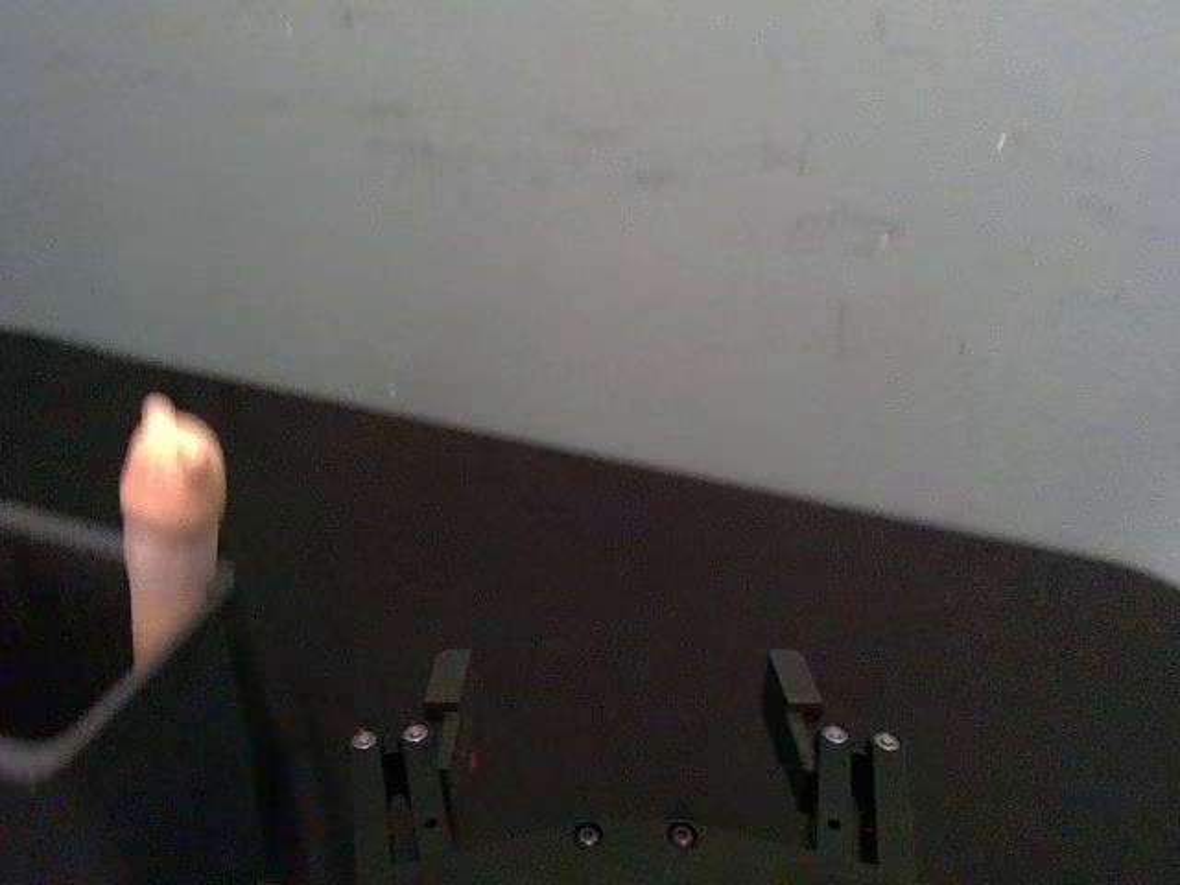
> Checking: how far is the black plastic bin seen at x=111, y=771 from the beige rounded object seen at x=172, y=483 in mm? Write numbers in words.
forty-nine millimetres
